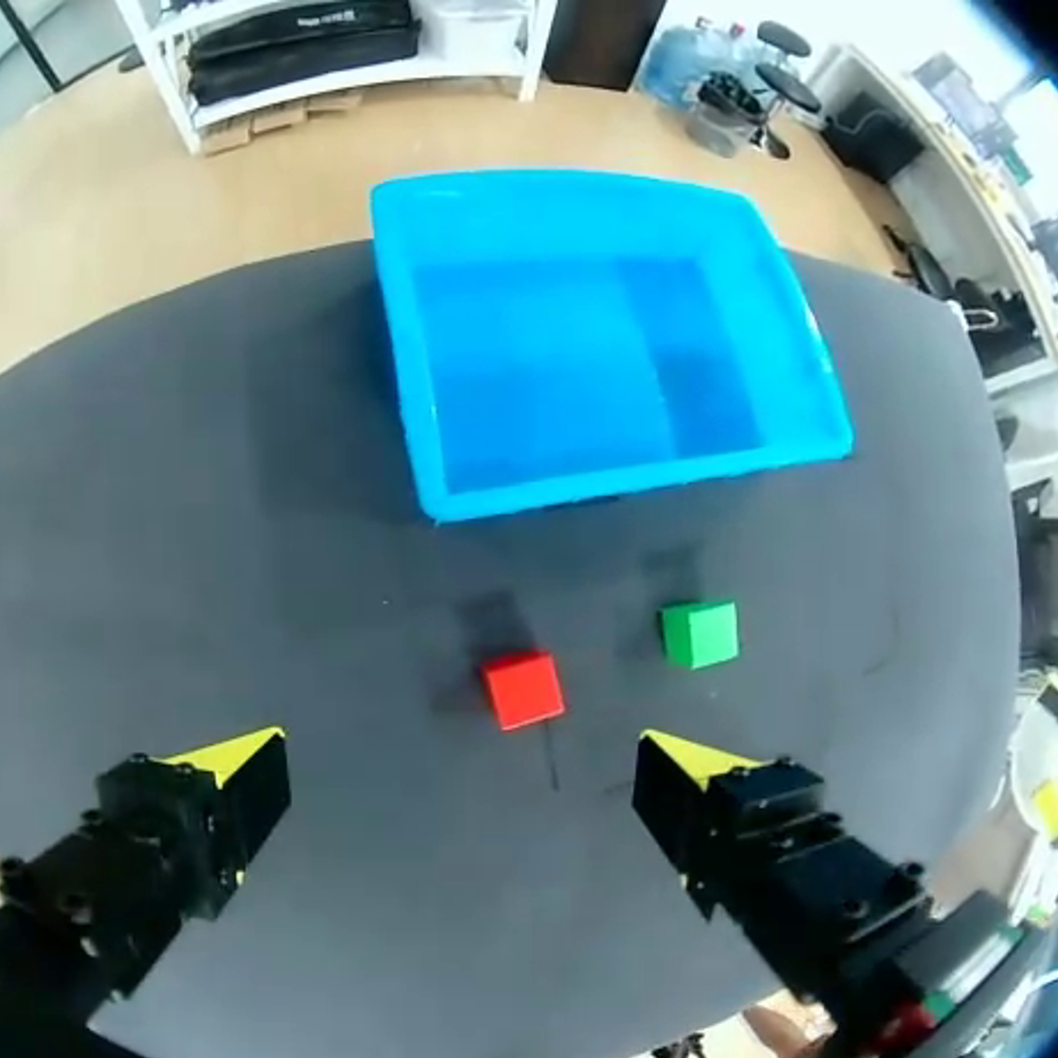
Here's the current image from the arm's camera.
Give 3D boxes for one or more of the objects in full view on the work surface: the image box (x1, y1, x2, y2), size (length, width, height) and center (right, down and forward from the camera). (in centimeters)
- green cube: [659, 601, 739, 670]; [3.1, 3.1, 3.0]; [9.0, 5.3, 24.4] cm
- blue plastic bin: [372, 170, 854, 521]; [23.2, 17.1, 7.3]; [5.0, -10.1, 23.2] cm

